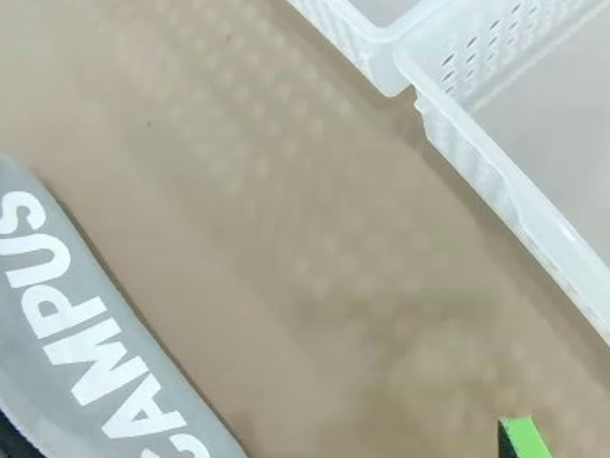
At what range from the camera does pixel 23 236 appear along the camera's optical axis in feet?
0.772

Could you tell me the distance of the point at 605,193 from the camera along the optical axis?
23.4cm

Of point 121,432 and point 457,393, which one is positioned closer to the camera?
point 121,432

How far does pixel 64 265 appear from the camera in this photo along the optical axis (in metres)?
0.242

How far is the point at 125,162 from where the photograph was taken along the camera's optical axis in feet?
0.901

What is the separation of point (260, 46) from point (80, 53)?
0.100 meters

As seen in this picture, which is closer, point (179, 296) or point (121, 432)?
point (121, 432)

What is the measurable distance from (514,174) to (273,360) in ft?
0.418

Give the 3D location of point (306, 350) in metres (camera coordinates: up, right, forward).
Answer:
(-0.050, 0.001, 0.243)

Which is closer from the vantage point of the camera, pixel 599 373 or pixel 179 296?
pixel 599 373

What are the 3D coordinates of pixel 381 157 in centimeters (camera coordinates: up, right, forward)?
(3.1, 3.3, 25.6)

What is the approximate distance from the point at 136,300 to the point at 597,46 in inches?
9.62

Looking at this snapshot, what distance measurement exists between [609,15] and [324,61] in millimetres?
142

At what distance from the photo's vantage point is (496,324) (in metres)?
0.233

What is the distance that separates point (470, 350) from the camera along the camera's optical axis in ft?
0.762

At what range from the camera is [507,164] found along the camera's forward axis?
0.172 meters

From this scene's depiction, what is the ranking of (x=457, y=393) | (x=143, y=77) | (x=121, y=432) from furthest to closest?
(x=143, y=77) > (x=457, y=393) > (x=121, y=432)

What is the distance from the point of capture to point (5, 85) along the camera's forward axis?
0.980ft

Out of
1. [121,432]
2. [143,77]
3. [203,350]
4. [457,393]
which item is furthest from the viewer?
[143,77]

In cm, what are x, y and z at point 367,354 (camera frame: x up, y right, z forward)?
(-5.1, 2.5, 23.9)

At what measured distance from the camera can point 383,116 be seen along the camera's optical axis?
0.852 ft

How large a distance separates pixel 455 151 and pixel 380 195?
47 mm

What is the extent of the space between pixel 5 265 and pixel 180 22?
0.149m
